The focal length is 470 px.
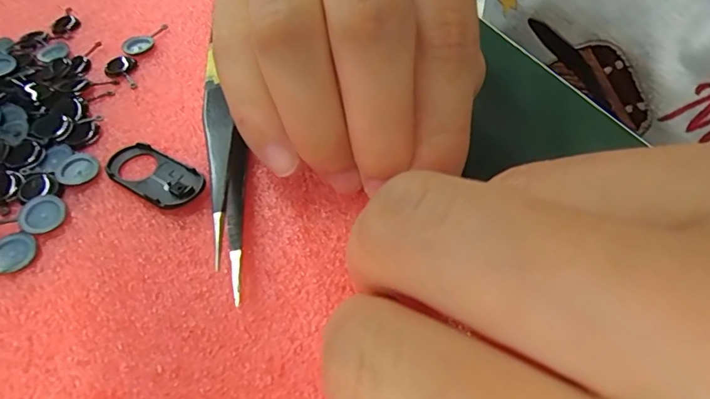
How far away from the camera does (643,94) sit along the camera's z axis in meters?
0.197

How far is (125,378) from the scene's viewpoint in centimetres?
9.3

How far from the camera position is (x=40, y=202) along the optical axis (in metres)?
0.119

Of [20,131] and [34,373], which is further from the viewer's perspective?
[20,131]

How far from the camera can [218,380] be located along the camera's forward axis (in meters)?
0.091

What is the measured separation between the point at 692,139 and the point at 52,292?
229 millimetres

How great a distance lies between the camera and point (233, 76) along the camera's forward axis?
104 mm

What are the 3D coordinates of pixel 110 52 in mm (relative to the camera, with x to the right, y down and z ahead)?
(-87, -53, 166)

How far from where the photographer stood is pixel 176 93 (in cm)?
14.9

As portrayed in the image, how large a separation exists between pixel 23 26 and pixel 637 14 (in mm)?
244

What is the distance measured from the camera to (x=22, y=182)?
124 millimetres

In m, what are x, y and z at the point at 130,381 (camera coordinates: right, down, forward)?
(-0.044, 0.036, 0.092)

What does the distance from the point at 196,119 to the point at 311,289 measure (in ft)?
0.228

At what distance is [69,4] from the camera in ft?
0.624

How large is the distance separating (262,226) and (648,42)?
0.169 metres

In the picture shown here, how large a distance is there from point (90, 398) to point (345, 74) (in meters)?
0.081

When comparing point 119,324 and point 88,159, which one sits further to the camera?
point 88,159

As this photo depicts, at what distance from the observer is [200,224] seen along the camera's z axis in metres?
0.115

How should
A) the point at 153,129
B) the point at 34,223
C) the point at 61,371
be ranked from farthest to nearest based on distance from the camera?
the point at 153,129 > the point at 34,223 > the point at 61,371

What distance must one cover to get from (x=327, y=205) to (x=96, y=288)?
2.21 inches

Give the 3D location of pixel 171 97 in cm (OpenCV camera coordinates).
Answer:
(-5.8, -3.2, 14.8)

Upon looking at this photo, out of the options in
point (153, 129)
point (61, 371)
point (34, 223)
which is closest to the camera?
point (61, 371)

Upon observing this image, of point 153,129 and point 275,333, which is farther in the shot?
point 153,129
